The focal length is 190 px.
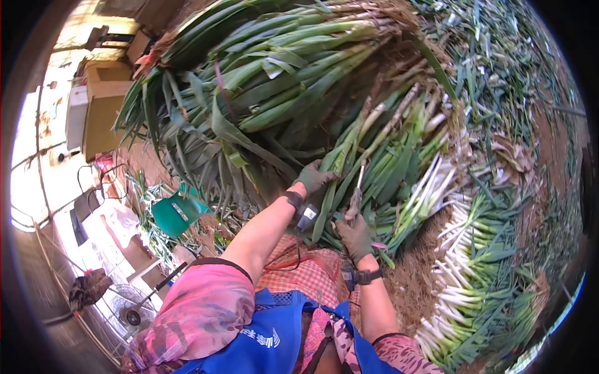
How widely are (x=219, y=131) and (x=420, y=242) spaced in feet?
3.705

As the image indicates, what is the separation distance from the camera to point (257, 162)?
54.4 centimetres

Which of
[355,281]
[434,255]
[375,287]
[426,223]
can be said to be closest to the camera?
[375,287]

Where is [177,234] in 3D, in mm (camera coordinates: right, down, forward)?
(-762, 255, 959)

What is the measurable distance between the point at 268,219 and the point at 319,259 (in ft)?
0.945

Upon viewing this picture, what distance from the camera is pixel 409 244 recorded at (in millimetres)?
1014

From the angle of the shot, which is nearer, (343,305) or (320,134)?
(343,305)

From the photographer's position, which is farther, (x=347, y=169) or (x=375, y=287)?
(x=347, y=169)

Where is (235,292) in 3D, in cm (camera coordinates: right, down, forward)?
(-7.8, 11.6, 18.9)

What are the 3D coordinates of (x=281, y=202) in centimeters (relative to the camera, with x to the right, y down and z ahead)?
(-4.8, 2.3, 41.2)

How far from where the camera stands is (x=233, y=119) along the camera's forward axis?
0.396 metres

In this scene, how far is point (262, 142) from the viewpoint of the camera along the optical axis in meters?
0.478

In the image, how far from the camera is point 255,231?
35.0 cm

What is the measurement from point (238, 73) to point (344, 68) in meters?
0.254

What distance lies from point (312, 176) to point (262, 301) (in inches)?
12.28

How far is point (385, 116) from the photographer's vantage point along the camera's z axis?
0.519m

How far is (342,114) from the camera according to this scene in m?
0.508

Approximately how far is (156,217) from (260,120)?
0.961 metres

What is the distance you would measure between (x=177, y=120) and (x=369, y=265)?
0.594 meters

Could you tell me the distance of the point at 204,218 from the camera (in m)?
1.445

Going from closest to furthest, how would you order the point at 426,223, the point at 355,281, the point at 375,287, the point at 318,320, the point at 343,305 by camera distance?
the point at 318,320 → the point at 343,305 → the point at 375,287 → the point at 355,281 → the point at 426,223

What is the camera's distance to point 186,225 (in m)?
1.039

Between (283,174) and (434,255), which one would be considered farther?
(434,255)
